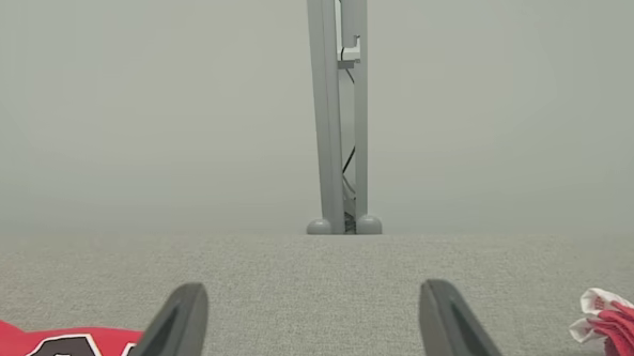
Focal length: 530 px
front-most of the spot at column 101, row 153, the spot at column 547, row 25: the spot at column 547, row 25
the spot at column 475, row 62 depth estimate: 72.4 cm
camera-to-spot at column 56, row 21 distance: 74.1 cm
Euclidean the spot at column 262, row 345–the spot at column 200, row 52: 50.2 cm
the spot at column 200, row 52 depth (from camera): 74.4 cm
